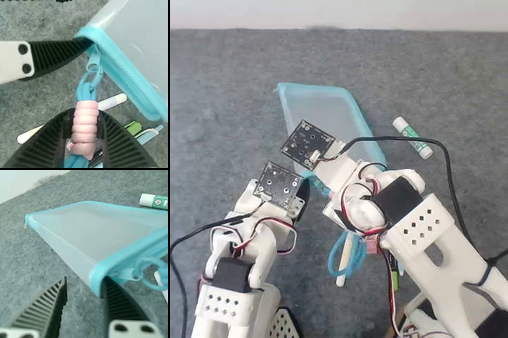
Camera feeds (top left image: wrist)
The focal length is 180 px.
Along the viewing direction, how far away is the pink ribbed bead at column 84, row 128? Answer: 11.6 centimeters
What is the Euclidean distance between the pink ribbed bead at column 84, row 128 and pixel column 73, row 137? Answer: 0.9 centimeters
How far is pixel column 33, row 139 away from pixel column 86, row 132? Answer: 3.3 centimeters
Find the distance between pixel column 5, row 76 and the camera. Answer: 9.4 centimeters
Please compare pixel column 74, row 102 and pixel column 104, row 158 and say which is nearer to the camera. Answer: pixel column 104, row 158
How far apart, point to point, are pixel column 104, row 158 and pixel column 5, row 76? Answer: 6.4 centimeters
